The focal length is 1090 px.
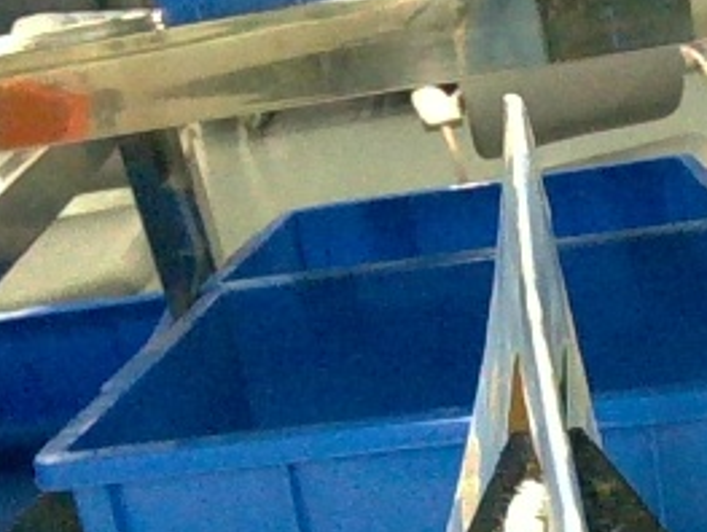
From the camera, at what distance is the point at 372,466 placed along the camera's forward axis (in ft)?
1.884

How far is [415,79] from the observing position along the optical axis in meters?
0.398

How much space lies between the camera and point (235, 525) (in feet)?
1.955

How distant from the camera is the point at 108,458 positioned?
1.956 ft

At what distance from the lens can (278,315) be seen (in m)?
0.920

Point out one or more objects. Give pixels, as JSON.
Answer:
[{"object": "thin pale sheet", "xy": [517, 261]}, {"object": "conveyor", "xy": [369, 57]}]

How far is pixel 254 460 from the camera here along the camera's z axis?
1.897 feet

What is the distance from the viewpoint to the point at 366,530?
0.586m
